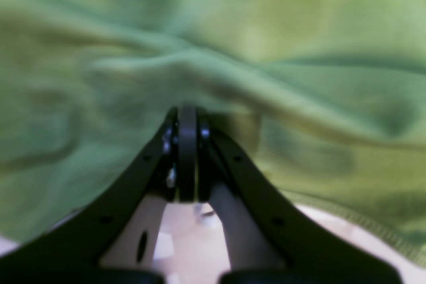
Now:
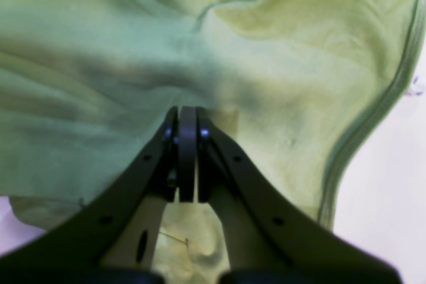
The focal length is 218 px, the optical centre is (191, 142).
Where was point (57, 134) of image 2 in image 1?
hidden
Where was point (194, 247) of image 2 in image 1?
out of view
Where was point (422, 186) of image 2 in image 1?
out of view
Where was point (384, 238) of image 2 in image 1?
out of view
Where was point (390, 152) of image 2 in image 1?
out of view
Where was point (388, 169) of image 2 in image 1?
out of view
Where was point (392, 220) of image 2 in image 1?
out of view
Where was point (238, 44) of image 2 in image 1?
out of view
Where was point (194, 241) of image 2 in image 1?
out of view
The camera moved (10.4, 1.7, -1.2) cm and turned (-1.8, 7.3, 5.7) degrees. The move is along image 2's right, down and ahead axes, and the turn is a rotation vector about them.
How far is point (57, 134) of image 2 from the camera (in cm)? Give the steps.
In image 1: hidden, so can't triangulate
Estimated depth ≈ 14.4 cm
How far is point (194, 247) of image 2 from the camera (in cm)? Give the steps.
In image 1: out of view, so can't triangulate
Estimated depth ≈ 15.6 cm
